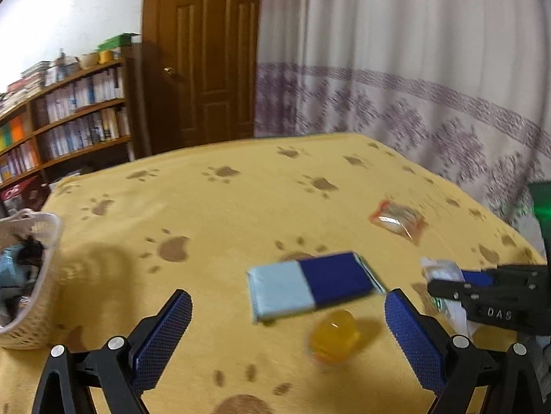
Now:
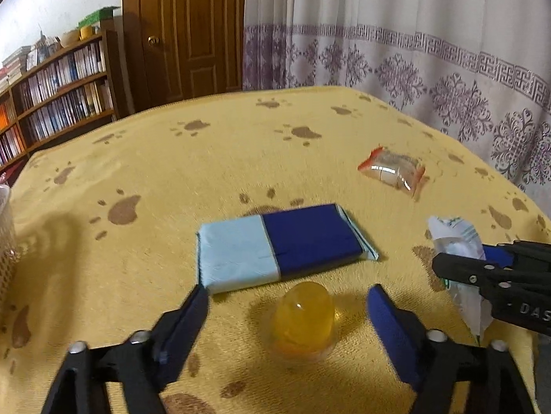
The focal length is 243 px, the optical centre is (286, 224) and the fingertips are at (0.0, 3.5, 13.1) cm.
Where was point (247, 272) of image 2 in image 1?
[291, 304]
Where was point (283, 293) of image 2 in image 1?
[316, 319]
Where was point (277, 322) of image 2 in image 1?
[314, 339]
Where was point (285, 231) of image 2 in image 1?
[317, 273]
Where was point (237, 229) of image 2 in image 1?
[281, 272]
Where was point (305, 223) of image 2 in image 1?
[331, 267]
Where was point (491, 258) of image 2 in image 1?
[469, 280]
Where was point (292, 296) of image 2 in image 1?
[327, 319]
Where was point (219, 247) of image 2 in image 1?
[269, 286]
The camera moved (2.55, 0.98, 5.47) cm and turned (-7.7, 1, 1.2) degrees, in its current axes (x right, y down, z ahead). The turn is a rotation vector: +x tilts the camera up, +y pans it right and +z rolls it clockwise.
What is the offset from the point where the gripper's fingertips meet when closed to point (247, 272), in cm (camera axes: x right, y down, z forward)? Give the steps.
In image 1: (291, 304)
Lens distortion: small
With the camera's turn undone = (291, 304) rotated by (7.7, -1, -1.2) degrees = (288, 269)
Shift in x = 288 - 247 = 41 px
Pixels from centre = 288 - 286 = 2 px
Depth = (focal length * move right - pixels from centre * move ahead) / shift = (243 * 2.55 - 2 * 5.47) / 41 = (619.65 - 10.94) / 41 = 608.71 / 41 = 14.8 cm
Right of the camera = (x - centre x) * depth / focal length = (247 - 286) * 14.8 / 243 = -2.4 cm
Down from the camera = (y - centre y) * depth / focal length = (272 - 224) * 14.8 / 243 = 2.9 cm
Offset = (right, down, depth) - fingertips = (-2.4, 2.9, 14.8) - (0.0, 3.5, 13.1) = (-2.4, -0.6, 1.7) cm
If I closed now, would that point be between the fingertips? no
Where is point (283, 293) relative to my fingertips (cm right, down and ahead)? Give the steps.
In image 1: (316, 319)
Lens distortion: too large to triangulate
Depth ≈ 15.0 cm
Right of the camera = (x - centre x) * depth / focal length = (283 - 286) * 15.0 / 243 = -0.2 cm
Down from the camera = (y - centre y) * depth / focal length = (293 - 224) * 15.0 / 243 = 4.3 cm
Offset = (right, down, depth) - fingertips = (-0.2, 4.3, 15.0) - (0.0, 3.5, 13.1) = (-0.2, 0.8, 1.9) cm
If I closed now, would that point be between the fingertips? no
